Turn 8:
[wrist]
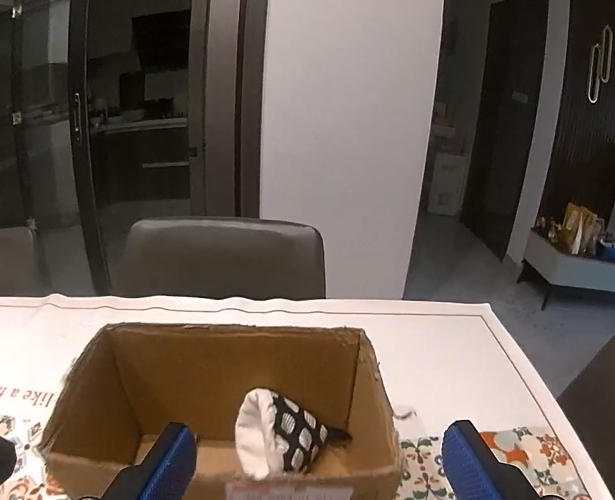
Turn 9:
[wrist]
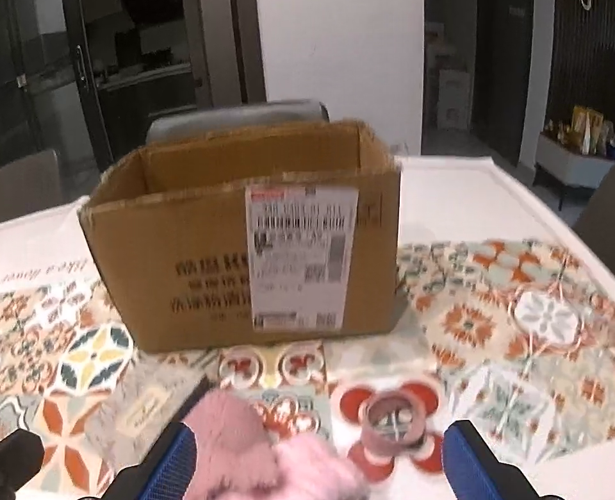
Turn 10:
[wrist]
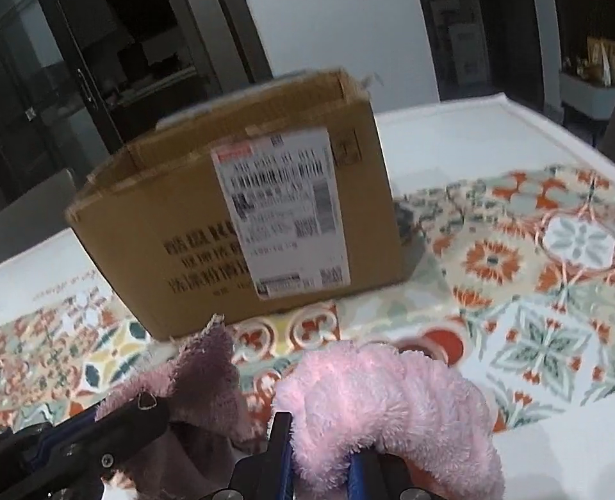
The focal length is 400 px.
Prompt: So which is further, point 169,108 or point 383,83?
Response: point 169,108

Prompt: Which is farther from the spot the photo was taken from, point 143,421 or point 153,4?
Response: point 153,4

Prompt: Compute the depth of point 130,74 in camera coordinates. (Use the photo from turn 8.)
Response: around 10.3 feet

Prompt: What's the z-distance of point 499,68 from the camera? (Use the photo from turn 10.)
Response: around 9.5 feet

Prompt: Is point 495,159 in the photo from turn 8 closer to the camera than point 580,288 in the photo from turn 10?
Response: no

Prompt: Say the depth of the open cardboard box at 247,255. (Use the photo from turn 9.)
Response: around 0.9 feet

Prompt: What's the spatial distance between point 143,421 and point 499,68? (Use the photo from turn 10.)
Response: around 11.9 feet

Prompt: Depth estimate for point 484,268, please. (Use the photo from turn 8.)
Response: around 8.4 feet

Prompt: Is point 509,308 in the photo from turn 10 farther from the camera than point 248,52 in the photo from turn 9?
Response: no

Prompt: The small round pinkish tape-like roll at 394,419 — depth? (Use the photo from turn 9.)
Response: around 0.9 feet

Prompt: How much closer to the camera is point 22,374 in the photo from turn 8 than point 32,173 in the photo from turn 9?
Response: 0.9 feet

